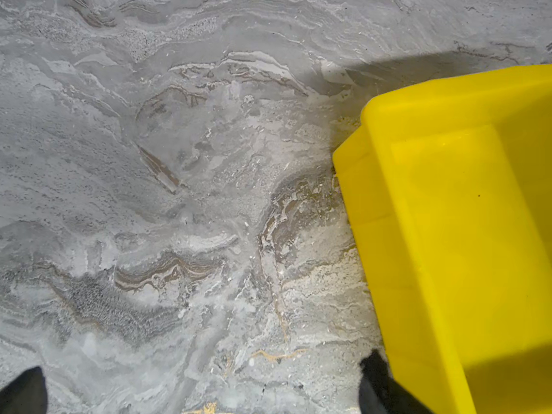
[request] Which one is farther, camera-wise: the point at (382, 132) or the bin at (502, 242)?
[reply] The bin at (502, 242).
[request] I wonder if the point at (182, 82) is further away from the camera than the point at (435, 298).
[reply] Yes.
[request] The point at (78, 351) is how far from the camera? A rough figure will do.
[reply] 221 millimetres.
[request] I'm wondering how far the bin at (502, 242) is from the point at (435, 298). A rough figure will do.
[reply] 149 millimetres.
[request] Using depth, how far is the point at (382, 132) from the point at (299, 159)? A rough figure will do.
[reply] 81 millimetres.
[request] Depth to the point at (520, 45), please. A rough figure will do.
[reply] 378 millimetres.
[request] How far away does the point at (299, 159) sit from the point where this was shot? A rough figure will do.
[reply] 297 millimetres.
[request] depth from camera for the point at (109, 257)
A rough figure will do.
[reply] 240 millimetres.
